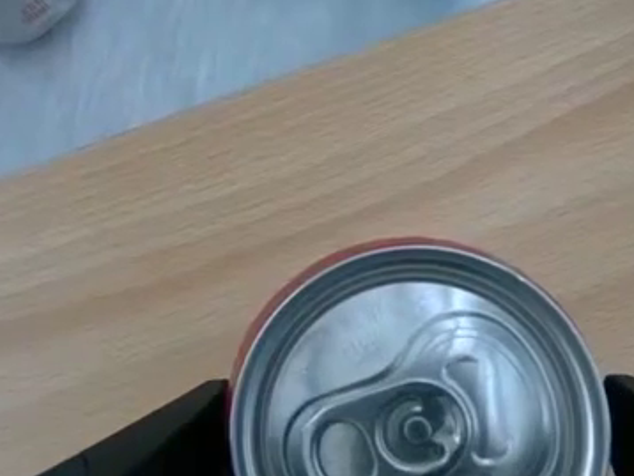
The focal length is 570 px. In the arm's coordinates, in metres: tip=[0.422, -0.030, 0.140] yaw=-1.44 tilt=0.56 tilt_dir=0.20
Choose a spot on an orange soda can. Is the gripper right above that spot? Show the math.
Orange soda can: pixel (417, 432)
Going straight down, the gripper lands at: (420, 414)
Error right in the image ≈ -0.001 m
Error up in the image ≈ -0.004 m
Image right, in the arm's axes = (cos(yaw), sin(yaw)) = (cos(-1.44), sin(-1.44)) = (0.130, -0.991)
Image up, in the arm's axes = (-sin(yaw), cos(yaw)) = (0.991, 0.130)
Move = error right * image right + error up * image up = -0.001 * (0.130, -0.991) + (-0.004) * (0.991, 0.130) = (-0.004, 0.000) m
New position = tip + move = (0.422, -0.030) + (-0.004, 0.000) = (0.418, -0.030) m
Distance to move = sqrt((-0.004)^2 + 0.000^2) = 0.004 m
Lined up (within 0.02 m)? 0.004 < 0.02, so yes
